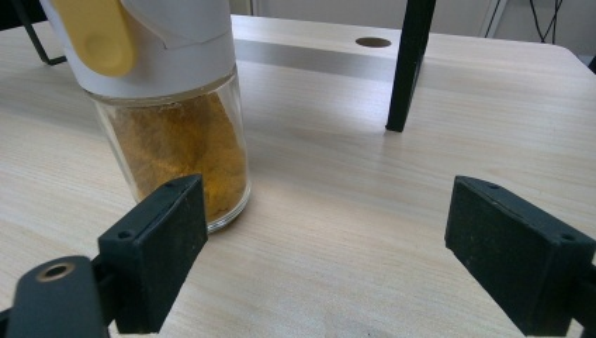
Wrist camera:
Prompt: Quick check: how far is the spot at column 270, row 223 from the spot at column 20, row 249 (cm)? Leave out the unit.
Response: 12.0

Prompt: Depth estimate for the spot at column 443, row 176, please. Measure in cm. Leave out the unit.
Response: 18.6

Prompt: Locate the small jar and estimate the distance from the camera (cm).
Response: column 176, row 133, 10.9 cm

